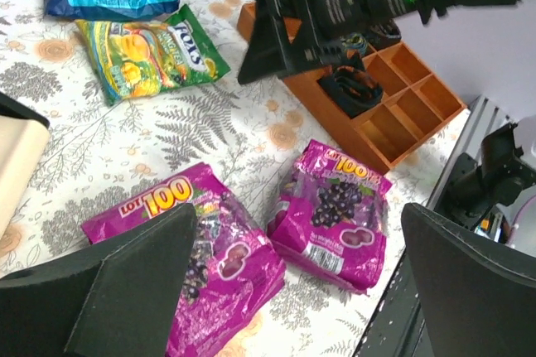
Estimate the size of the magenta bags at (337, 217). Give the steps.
Actual size ≈ 15.4 cm
Endpoints: (310, 273), (364, 165)
Apparent size = √((364 - 310)² + (273 - 165)²) = 121 px
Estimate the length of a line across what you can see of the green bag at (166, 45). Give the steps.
Actual size ≈ 16.2 cm
Endpoints: (90, 63), (208, 36)
Apparent size = √((208 - 90)² + (63 - 36)²) = 121 px
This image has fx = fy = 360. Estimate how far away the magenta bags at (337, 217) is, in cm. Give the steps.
Depth = focal length × actual size / apparent size = 360 × 15.4 / 121 = 45.8 cm
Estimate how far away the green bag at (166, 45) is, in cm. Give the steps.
Depth = focal length × actual size / apparent size = 360 × 16.2 / 121 = 48.2 cm
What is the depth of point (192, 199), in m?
0.351
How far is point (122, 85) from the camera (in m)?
0.437
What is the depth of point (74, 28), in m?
0.480
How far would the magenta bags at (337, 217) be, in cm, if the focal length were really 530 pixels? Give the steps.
Depth = focal length × actual size / apparent size = 530 × 15.4 / 121 = 67.5 cm
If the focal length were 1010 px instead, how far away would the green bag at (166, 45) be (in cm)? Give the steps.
Depth = focal length × actual size / apparent size = 1010 × 16.2 / 121 = 135.2 cm
